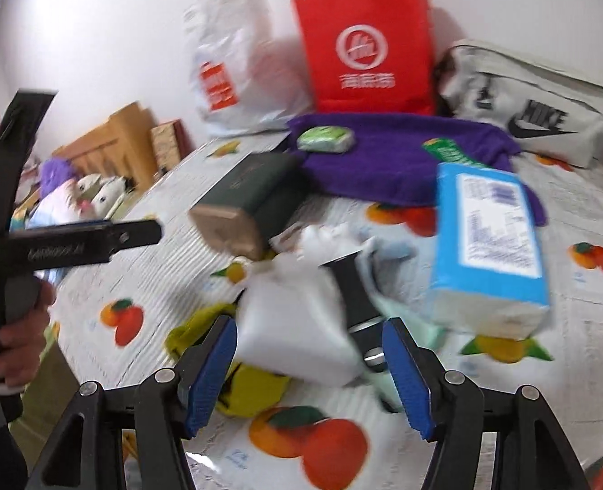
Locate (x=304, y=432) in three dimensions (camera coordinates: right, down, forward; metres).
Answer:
(0.001, 0.126, 0.157)

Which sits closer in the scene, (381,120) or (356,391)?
(356,391)

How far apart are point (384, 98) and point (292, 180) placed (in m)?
0.277

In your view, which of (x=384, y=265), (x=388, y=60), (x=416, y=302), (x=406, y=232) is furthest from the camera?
(x=388, y=60)

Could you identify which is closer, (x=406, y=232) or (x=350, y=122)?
(x=406, y=232)

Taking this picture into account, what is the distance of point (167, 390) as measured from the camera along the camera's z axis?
0.065 meters

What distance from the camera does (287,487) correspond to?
0.127 meters

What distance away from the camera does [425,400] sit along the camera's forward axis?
0.210 feet

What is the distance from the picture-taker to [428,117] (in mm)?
396

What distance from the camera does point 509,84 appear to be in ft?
0.964

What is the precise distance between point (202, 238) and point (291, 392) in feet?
0.646

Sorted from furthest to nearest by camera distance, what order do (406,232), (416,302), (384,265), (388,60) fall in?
(388,60) > (406,232) > (384,265) > (416,302)

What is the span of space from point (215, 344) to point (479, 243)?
0.588ft

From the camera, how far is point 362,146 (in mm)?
413

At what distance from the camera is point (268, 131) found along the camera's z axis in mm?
556

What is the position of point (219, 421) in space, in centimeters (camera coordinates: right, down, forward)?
(-6.2, 13.0, 17.0)

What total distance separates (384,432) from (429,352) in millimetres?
107

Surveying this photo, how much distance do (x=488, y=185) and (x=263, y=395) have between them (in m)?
0.255

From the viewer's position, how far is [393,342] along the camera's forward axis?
9.7 cm

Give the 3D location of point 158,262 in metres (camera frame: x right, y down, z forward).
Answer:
(-0.181, 0.021, 0.318)

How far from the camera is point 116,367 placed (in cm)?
21.7

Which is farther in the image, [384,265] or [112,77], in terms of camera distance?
[112,77]

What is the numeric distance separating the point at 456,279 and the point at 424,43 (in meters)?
0.403
